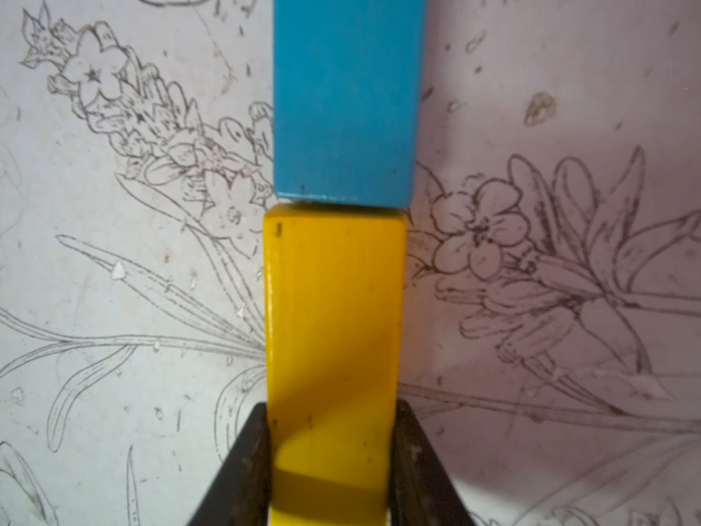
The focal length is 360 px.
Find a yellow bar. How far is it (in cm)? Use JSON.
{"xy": [333, 250], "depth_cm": 7.4}
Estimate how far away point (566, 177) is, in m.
0.076
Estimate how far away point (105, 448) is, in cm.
13.0
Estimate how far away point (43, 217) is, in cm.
11.5
